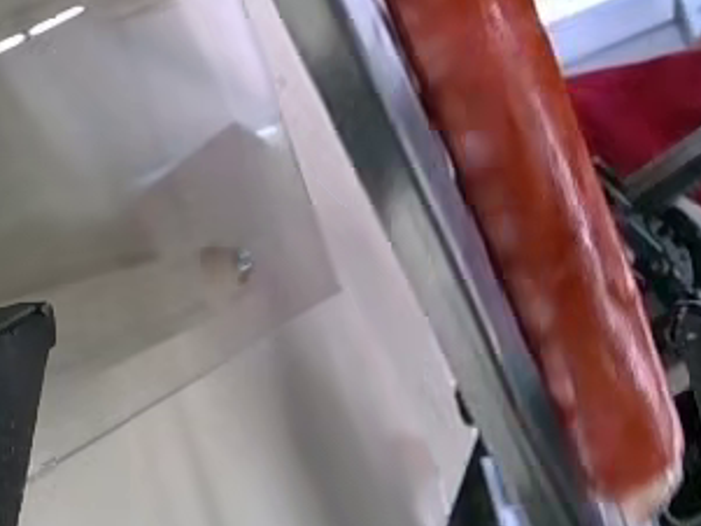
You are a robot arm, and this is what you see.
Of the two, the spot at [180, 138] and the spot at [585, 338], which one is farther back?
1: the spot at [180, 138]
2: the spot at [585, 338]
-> 1
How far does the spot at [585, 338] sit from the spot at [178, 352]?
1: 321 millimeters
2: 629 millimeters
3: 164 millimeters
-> 3
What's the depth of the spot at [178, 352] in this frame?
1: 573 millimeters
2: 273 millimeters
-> 2
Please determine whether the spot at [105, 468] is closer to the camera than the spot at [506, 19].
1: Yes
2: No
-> 2
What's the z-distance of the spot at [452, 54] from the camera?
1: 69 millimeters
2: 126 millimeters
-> 2
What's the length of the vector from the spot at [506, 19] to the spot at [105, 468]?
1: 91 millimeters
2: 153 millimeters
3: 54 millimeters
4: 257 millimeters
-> 2
